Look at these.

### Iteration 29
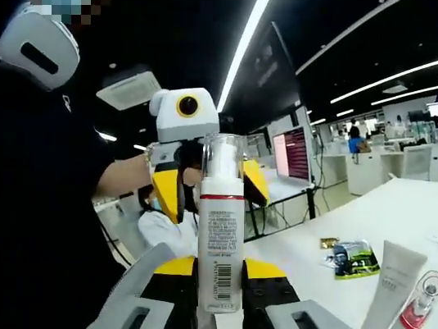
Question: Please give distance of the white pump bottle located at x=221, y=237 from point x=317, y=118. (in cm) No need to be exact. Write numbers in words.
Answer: five hundred ninety-one centimetres

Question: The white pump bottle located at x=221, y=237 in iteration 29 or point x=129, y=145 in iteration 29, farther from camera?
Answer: point x=129, y=145 in iteration 29

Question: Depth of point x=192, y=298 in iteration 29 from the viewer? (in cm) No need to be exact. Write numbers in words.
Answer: six centimetres


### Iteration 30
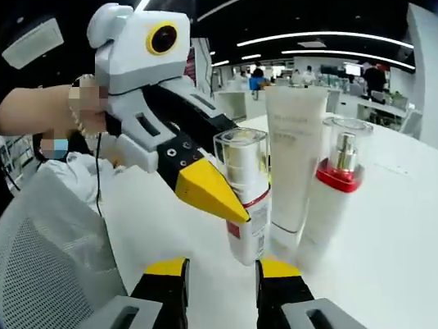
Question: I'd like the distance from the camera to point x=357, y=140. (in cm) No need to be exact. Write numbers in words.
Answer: nine centimetres

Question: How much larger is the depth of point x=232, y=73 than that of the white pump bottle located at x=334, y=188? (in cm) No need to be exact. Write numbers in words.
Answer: five hundred three centimetres

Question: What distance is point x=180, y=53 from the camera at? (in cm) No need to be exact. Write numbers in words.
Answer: twelve centimetres

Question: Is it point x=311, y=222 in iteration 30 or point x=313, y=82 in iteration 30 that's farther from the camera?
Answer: point x=313, y=82 in iteration 30

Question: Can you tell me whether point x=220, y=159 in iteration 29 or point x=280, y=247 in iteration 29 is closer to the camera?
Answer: point x=220, y=159 in iteration 29


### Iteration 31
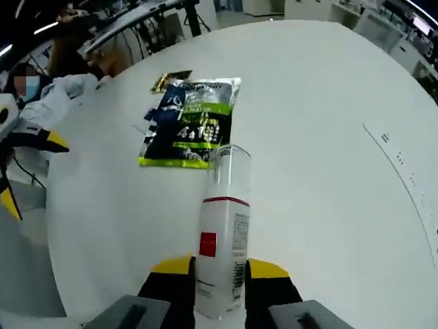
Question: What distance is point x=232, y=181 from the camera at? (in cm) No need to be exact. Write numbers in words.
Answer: eleven centimetres

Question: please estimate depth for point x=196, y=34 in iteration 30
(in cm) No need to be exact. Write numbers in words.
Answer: three hundred seventy-nine centimetres


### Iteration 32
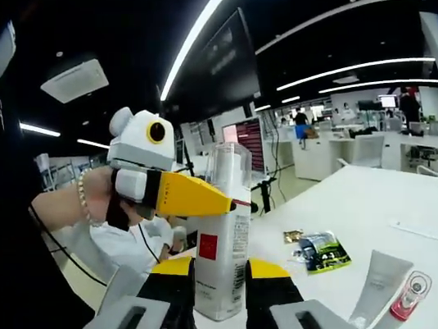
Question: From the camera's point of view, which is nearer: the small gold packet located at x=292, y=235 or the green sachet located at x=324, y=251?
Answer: the green sachet

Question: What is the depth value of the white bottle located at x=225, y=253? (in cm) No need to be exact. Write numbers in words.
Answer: nine centimetres

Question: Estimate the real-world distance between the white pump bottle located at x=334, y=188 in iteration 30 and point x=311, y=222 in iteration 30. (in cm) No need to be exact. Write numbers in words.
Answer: five centimetres

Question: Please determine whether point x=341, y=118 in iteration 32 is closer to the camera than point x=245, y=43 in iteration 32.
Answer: no

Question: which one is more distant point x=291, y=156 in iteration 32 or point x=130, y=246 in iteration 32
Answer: point x=291, y=156 in iteration 32

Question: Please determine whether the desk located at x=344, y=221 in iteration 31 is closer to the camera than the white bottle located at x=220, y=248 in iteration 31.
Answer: no

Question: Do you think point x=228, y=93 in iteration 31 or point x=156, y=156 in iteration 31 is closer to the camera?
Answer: point x=156, y=156 in iteration 31

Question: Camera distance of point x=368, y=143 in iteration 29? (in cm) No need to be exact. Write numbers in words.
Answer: two hundred centimetres

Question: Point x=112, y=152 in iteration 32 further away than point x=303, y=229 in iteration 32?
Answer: no

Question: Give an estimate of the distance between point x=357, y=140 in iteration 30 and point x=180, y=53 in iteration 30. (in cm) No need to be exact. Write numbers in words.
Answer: fifteen centimetres

